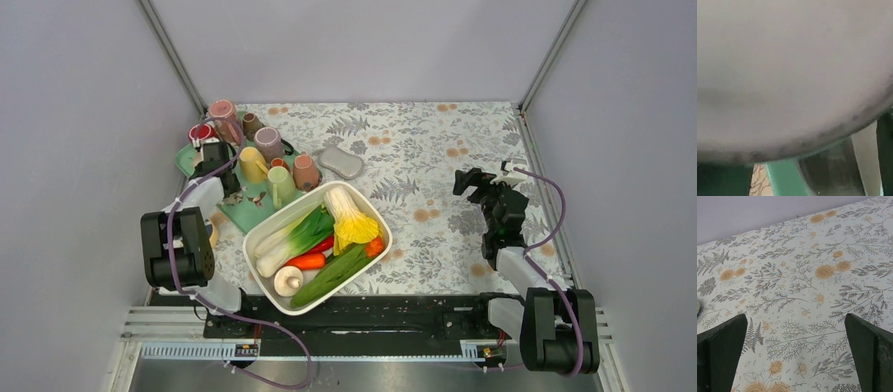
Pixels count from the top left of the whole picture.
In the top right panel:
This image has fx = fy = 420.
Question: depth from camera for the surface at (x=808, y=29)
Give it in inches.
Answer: 2.4 in

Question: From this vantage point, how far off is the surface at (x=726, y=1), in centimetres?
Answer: 6.2 cm

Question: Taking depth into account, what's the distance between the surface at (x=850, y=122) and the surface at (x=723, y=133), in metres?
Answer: 0.019 m

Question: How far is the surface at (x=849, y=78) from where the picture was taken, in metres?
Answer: 0.061 m

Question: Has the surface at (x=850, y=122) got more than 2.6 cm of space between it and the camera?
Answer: Yes

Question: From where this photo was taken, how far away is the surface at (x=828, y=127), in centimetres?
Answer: 6.3 cm

